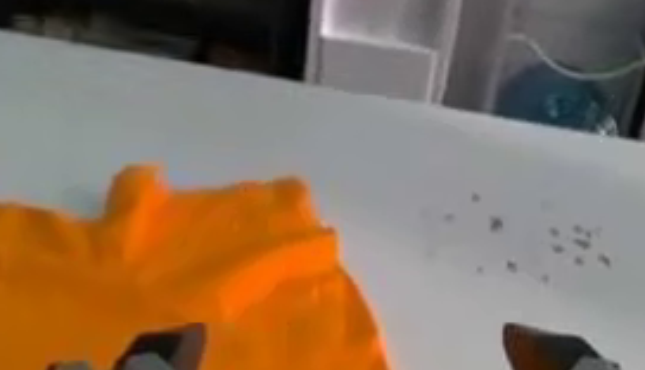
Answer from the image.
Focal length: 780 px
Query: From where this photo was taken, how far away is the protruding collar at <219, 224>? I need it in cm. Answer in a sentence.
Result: The camera is separated from the protruding collar at <219, 224> by 48 cm.
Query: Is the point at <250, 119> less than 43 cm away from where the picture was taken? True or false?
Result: false
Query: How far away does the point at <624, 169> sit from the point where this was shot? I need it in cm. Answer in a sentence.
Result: The camera sees the point at <624, 169> at a depth of 58 cm.
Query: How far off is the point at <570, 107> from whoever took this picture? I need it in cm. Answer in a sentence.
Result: From the lens, the point at <570, 107> is about 171 cm away.
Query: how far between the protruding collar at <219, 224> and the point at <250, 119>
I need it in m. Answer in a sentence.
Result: The segment joining the protruding collar at <219, 224> and the point at <250, 119> has a length of 0.13 m.
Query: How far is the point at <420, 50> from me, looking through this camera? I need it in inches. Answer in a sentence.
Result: The point at <420, 50> lies at roughly 63 in from the camera.
